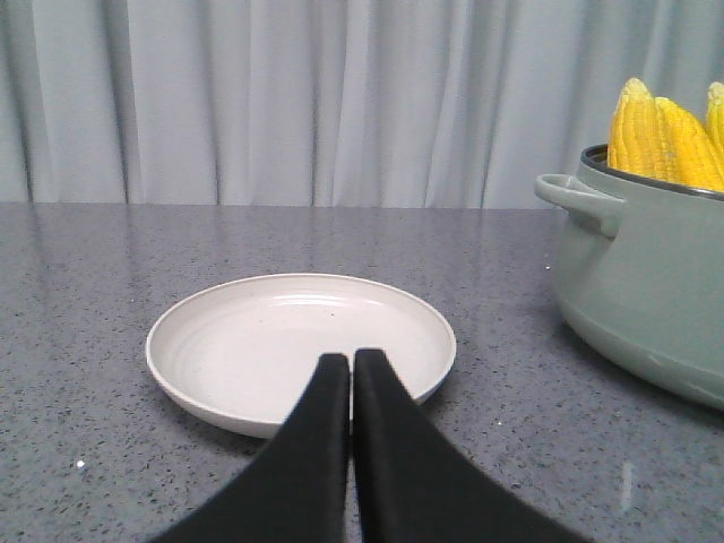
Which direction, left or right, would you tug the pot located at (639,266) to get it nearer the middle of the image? left
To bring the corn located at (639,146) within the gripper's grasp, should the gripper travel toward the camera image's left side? no
